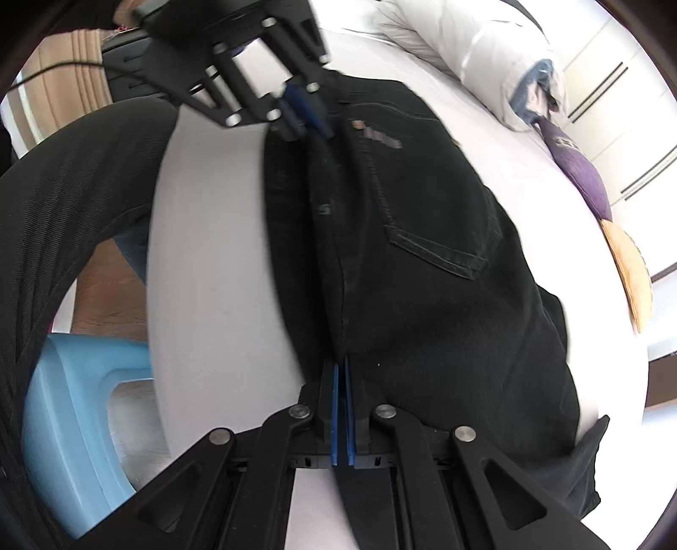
**Question:** How far away does point 449,317 sit from the point where this was shot? Report lengths in cm.
**Answer:** 14.6

**Question:** distance camera point 268,350
Report lengths in cm.
**Answer:** 13.7

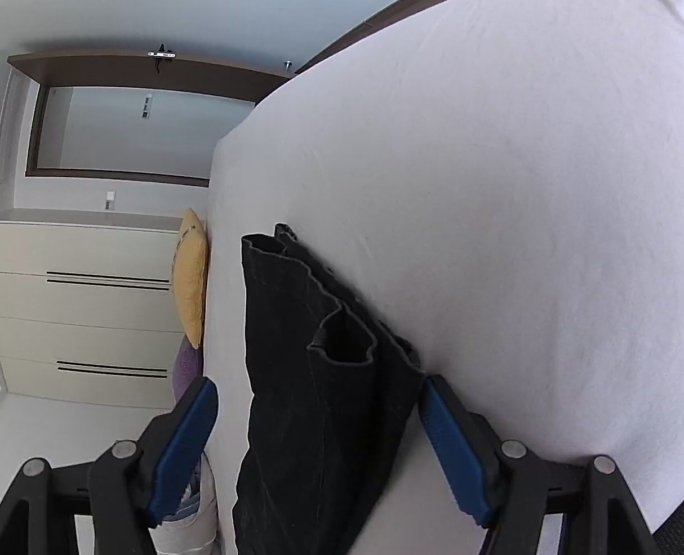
**Question:** How far away does point 131,17 sit from the point where this was shot? Report lengths in cm.
**Answer:** 125.5

**Question:** distance camera point 165,229
Report lengths in cm.
**Answer:** 239.7

